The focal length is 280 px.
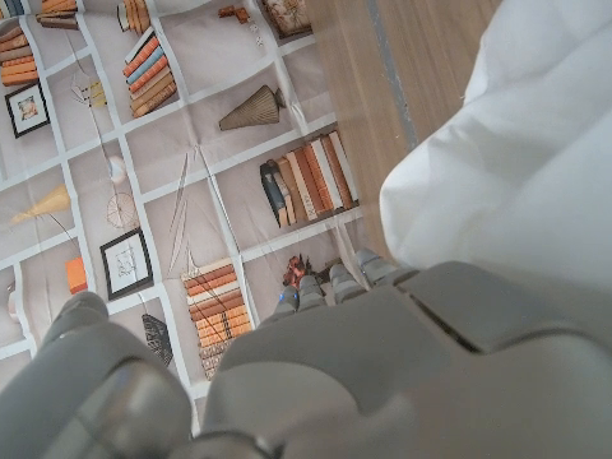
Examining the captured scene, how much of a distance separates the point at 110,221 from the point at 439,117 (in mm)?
579

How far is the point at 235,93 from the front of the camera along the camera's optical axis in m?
0.556

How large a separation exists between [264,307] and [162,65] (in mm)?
505

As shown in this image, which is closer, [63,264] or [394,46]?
[394,46]

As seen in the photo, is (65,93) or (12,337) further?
(65,93)

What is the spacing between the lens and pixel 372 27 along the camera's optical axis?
0.956 ft

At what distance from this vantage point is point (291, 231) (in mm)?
513

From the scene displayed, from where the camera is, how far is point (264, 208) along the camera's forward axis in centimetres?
52.0

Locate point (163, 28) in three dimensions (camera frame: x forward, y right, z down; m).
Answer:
(0.567, -0.298, -0.384)

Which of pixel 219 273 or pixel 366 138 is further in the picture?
pixel 219 273

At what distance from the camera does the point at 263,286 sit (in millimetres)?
499

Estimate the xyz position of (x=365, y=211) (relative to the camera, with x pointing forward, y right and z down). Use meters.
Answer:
(0.498, 0.096, -0.028)

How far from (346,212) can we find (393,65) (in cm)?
27.3

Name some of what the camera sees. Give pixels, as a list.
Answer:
- cloth (559, 152)

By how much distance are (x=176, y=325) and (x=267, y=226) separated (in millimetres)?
237

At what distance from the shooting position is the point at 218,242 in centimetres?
51.2

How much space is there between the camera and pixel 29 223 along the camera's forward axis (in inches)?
20.86

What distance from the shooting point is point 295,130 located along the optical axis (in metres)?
0.540
